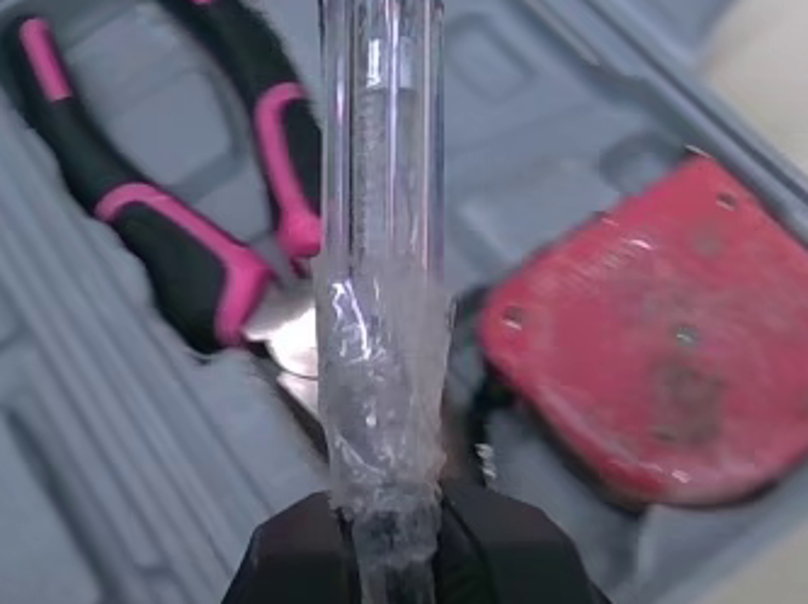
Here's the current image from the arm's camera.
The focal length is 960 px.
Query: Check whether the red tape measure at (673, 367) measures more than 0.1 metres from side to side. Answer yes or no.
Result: No.
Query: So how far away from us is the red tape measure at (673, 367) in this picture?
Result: Around 16.5 centimetres.
